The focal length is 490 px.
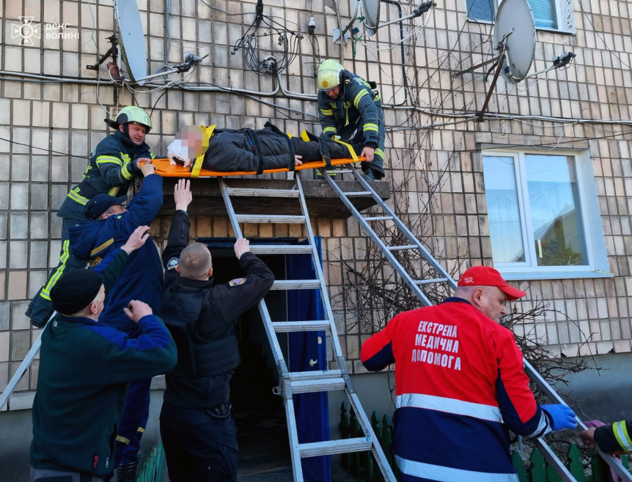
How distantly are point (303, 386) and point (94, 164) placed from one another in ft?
8.81

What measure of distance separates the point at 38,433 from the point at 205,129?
2.48 metres

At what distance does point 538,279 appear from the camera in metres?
5.75

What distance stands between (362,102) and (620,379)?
14.9 feet

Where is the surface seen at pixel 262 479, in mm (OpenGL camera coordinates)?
(-519, -2295, -4715)

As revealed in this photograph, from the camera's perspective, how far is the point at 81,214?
4117 millimetres

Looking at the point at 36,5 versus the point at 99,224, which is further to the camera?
the point at 36,5

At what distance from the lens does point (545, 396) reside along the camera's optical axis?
5125mm

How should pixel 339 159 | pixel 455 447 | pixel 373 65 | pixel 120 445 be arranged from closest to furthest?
pixel 455 447 < pixel 120 445 < pixel 339 159 < pixel 373 65

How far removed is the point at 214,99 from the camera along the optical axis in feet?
16.8

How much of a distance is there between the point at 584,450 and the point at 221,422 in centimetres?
352

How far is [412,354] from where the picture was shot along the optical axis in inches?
96.2

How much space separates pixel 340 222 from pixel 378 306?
0.99 m

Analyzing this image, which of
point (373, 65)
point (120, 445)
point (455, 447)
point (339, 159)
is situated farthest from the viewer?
point (373, 65)

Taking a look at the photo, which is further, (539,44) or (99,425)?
(539,44)

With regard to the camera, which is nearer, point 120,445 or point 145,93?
point 120,445

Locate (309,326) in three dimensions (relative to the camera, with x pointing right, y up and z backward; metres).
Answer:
(-0.05, -0.57, -3.26)

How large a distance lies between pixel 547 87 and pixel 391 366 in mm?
4097

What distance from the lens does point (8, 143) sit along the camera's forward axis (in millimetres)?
4461

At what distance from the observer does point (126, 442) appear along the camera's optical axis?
322 centimetres

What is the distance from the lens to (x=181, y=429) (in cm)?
278

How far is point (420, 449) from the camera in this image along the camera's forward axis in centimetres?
227

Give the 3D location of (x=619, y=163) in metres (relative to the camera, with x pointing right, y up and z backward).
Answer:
(3.98, 1.01, -6.41)
